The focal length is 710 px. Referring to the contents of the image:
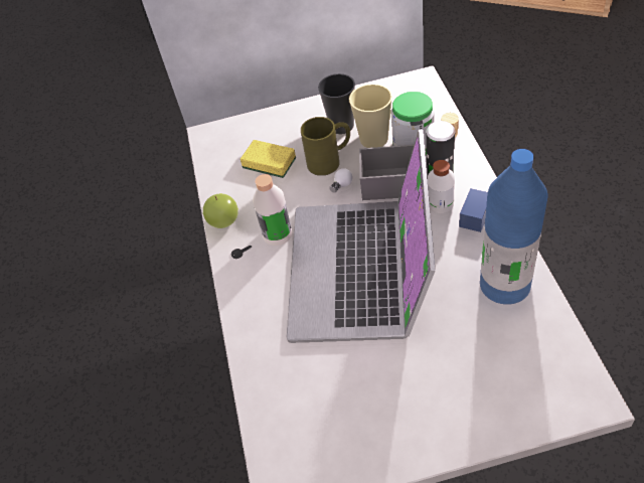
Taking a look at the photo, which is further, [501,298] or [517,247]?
[501,298]

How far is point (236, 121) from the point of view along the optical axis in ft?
5.296

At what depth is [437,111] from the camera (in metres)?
1.556

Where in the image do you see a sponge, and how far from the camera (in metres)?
(268, 158), 1.485 metres

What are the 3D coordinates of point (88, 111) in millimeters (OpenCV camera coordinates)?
(-894, -498, 2728)

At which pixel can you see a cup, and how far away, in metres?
[371, 121], 1.434 metres

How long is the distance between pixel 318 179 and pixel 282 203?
188 millimetres

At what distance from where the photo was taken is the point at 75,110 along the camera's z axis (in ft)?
8.991

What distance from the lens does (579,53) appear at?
2.598 metres

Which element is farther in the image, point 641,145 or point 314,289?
point 641,145

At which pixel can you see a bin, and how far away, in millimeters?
[383, 166], 1455 millimeters

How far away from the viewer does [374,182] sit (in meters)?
1.377

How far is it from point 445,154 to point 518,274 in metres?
0.294

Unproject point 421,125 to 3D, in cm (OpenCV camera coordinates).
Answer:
(19.4, -22.8, 139.9)

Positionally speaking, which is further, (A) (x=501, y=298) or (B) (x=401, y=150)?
(B) (x=401, y=150)

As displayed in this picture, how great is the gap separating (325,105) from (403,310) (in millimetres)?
497

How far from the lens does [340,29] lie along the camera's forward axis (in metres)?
1.644

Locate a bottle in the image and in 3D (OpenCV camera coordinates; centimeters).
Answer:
(272, 211), at (-9.0, -5.4, 129.6)

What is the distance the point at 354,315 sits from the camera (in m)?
1.233

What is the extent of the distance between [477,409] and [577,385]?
6.33 inches

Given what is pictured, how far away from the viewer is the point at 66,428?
6.189 ft
